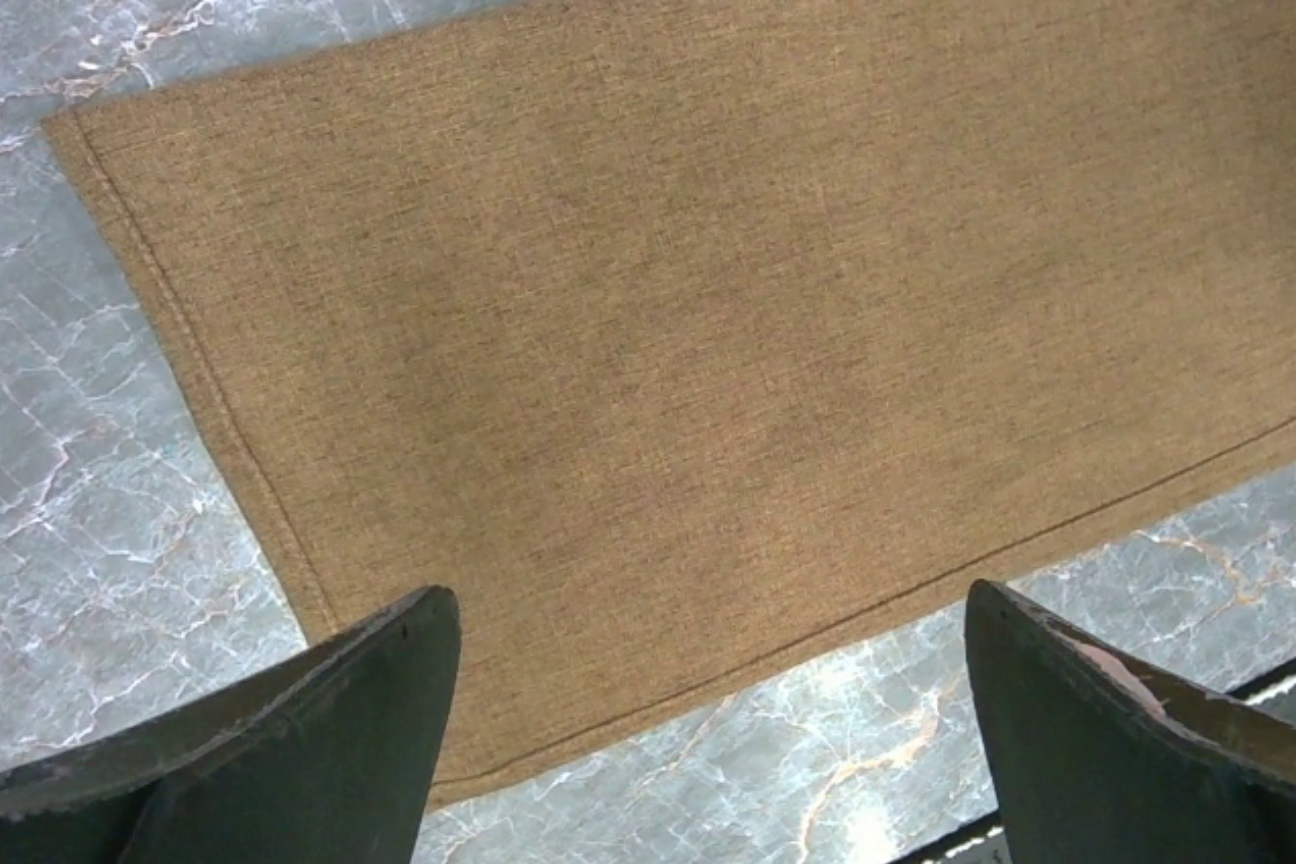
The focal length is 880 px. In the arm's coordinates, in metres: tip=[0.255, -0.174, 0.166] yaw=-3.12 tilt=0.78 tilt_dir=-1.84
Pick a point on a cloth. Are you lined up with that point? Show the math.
Cloth: pixel (714, 316)
Spot straight below the gripper: (586, 482)
Error right in the picture ≈ 0.045 m
Error up in the picture ≈ 0.055 m
Picture right, in the arm's axes = (cos(yaw), sin(yaw)) = (cos(-3.12), sin(-3.12)) = (-1.000, -0.022)
Picture up, in the arm's axes = (-sin(yaw), cos(yaw)) = (0.022, -1.000)
Move = error right × picture right + error up × picture up = 0.045 × (-1.000, -0.022) + 0.055 × (0.022, -1.000) = (-0.044, -0.056) m
New position = tip + move = (0.255, -0.174) + (-0.044, -0.056) = (0.211, -0.230) m
Length of the move = √((-0.044)² + (-0.056)²) = 0.071 m
Lined up (within 0.02 m)? 0.071 ≥ 0.02, so no
